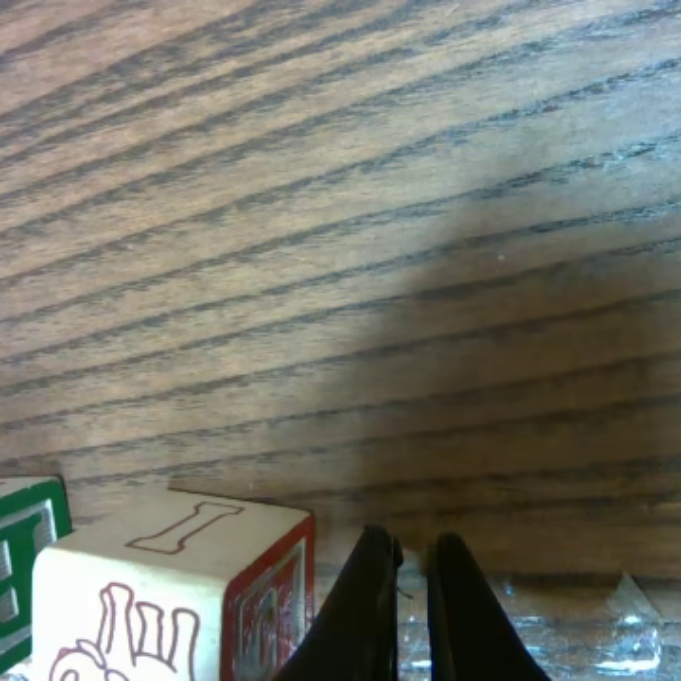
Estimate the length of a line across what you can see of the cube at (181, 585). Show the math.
Physical size ≈ 4.1 cm
Opposite edges: (34, 585), (311, 585)
Size in the image = 311 - 34 = 277 px
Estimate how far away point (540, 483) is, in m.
0.100
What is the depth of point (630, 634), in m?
0.098
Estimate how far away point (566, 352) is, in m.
0.097
